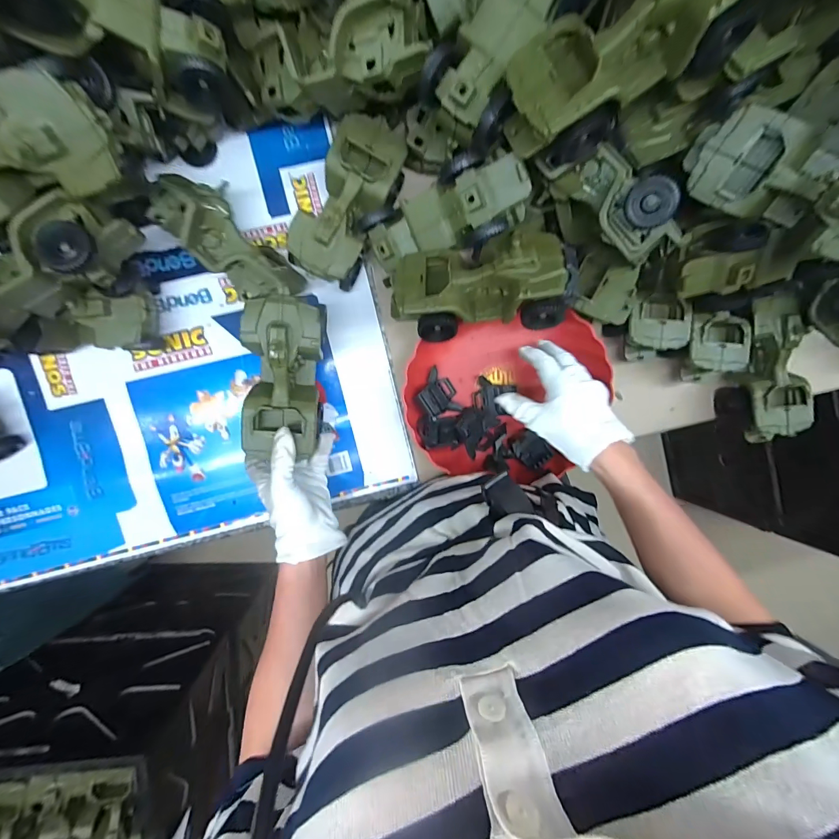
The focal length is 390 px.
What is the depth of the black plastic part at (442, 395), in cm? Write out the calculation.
Endpoints: (434, 366), (457, 412)
Physical span ≈ 6.7 cm
Span in pixels = sqrt((457 - 434)^2 + (412 - 366)^2) = 51 px
Depth = focal length * physical span / span in pixels = 390 * 6.7 / 51 = 51.2 cm
